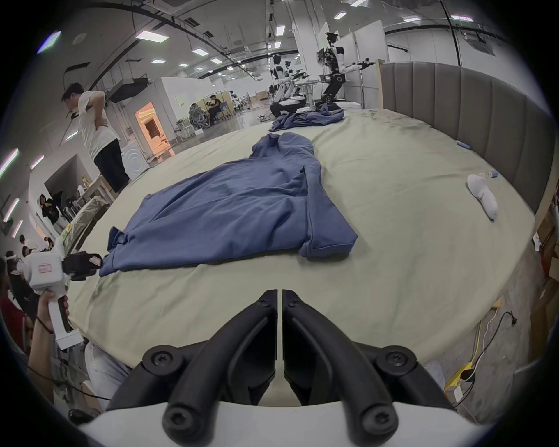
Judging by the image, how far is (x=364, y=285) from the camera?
150 millimetres

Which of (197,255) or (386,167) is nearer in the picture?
(197,255)

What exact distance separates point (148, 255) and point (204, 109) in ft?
23.392

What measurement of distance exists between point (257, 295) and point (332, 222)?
120 mm

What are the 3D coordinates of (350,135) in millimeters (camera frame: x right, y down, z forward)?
(235, -294, 464)

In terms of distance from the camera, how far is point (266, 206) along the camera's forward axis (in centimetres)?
24.0

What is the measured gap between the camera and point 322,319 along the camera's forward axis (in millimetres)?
73

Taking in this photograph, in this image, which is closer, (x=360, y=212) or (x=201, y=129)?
(x=360, y=212)

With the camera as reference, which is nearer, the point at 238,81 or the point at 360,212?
the point at 360,212

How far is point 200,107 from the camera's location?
4757 mm

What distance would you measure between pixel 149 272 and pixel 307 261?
0.268 metres

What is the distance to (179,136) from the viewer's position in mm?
5126

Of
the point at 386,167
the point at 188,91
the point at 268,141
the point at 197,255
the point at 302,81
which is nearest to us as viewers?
the point at 197,255

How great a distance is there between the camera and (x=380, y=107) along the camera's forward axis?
839 mm

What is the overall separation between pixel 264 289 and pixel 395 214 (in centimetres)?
20.8

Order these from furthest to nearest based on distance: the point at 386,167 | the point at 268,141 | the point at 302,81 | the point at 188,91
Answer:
1. the point at 188,91
2. the point at 302,81
3. the point at 268,141
4. the point at 386,167

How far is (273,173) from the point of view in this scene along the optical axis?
13.57 inches

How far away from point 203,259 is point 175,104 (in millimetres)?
7567

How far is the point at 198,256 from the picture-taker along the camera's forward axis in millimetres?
220

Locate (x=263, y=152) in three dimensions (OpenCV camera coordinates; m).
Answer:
(-0.044, -0.200, 0.433)

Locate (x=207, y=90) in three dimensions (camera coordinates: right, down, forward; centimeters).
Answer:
(-287.2, -531.3, 479.0)

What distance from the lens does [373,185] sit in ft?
0.864

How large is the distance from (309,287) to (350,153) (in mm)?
346
